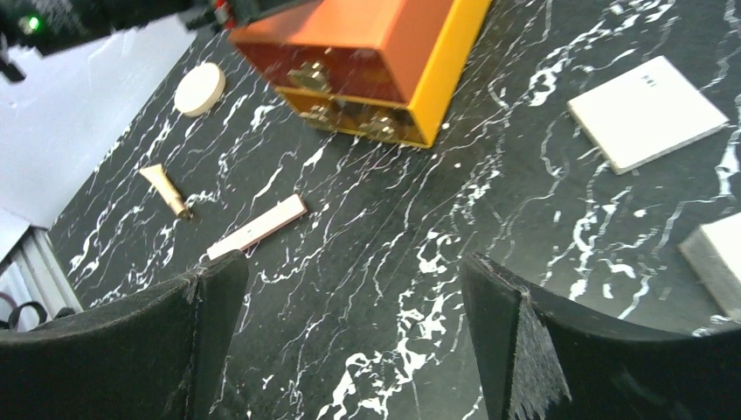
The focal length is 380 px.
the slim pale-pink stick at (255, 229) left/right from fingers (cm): left: 12.0
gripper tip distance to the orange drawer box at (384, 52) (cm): 18.8
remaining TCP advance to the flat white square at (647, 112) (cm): 17.4
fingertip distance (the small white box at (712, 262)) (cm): 24.8
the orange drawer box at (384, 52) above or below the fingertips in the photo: above
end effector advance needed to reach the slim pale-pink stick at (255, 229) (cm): 17.9
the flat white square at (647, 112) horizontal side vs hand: right
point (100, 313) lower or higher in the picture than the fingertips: lower
